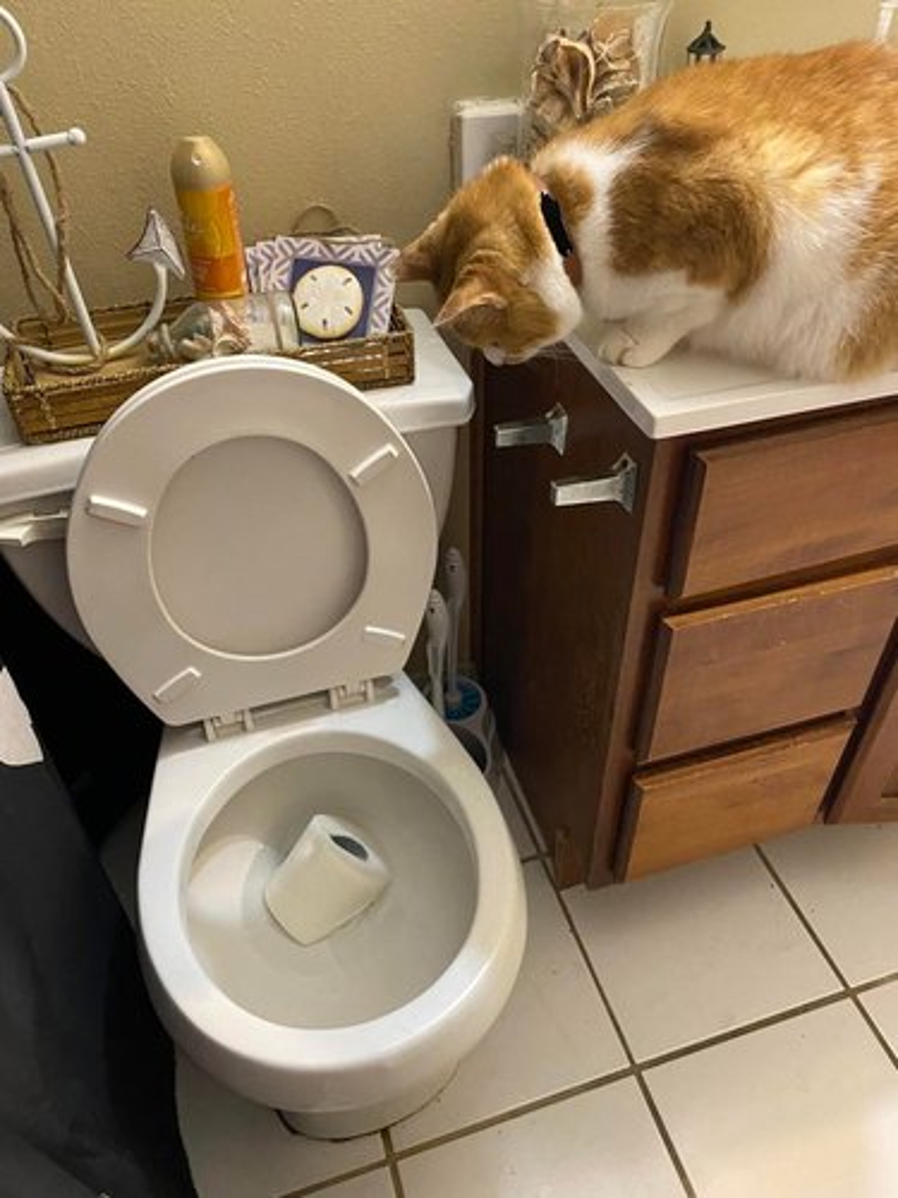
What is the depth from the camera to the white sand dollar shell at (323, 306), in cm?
83.6
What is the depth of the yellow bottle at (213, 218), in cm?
82.0
